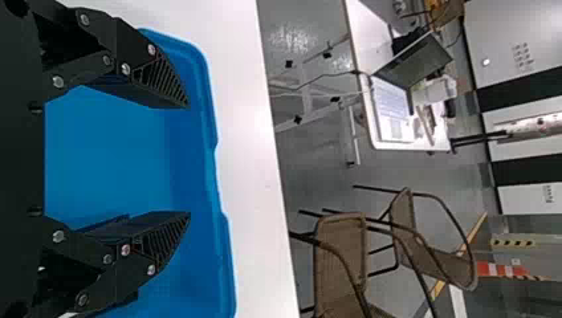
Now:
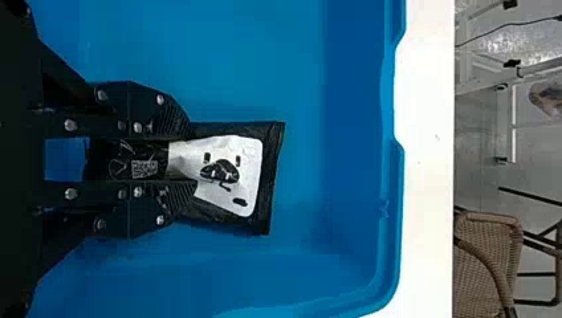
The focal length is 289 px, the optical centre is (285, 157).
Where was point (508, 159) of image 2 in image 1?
[355, 162]
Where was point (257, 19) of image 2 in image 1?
[107, 138]
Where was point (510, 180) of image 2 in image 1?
[360, 179]
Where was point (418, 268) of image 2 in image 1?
[267, 285]
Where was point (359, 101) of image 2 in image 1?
[195, 188]
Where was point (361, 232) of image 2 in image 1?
[208, 280]
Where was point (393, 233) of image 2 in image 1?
[227, 276]
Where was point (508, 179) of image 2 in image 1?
[358, 178]
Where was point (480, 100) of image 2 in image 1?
[328, 118]
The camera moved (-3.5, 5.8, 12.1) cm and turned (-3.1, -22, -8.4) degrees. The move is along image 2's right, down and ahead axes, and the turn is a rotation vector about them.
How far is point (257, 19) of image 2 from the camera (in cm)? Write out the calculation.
In image 1: (107, 138)
Lens distortion: small
Corrected for the turn = (107, 138) rotated by (3.1, 22, 8.4) degrees = (240, 111)
Parallax in y = 111 - 19 = 92 px
Pixels from centre = 111 - 157 = -46 px
Depth = (focal length * move down - pixels from centre * move ahead) / parallax = (289 * 5.8 - (-46) * 12.1) / 92 = (1676.2 - (-556.6)) / 92 = 2232.8 / 92 = 24.3 cm
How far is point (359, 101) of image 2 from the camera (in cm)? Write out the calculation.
In image 1: (195, 188)
Lens distortion: small
Corrected for the turn = (195, 188) rotated by (3.1, 22, 8.4) degrees = (306, 166)
Parallax in y = 166 - 101 = 65 px
Pixels from centre = 166 - 157 = 9 px
Depth = (focal length * move down - pixels from centre * move ahead) / parallax = (289 * 5.8 - 9 * 12.1) / 65 = (1676.2 - 108.9) / 65 = 1567.3 / 65 = 24.1 cm
